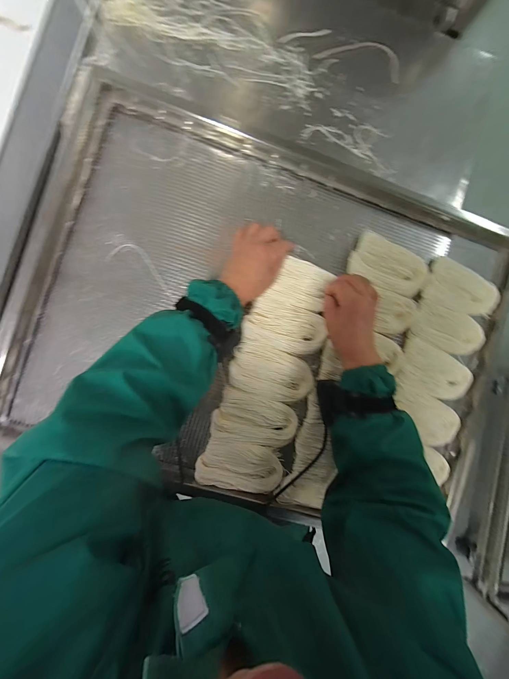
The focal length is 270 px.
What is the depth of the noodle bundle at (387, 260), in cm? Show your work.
Edges: (354, 249), (423, 285)
Real size ≈ 13.8 cm
Apparent size = √((423 − 354)² + (285 − 249)²) = 78 px
Depth = focal length × real size / apparent size = 270 × 13.8 / 78 = 47.8 cm
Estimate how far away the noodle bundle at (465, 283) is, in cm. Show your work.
Edges: (427, 275), (499, 301)
Real size ≈ 14.0 cm
Apparent size = √((499 − 427)² + (301 − 275)²) = 77 px
Depth = focal length × real size / apparent size = 270 × 14.0 / 77 = 49.1 cm
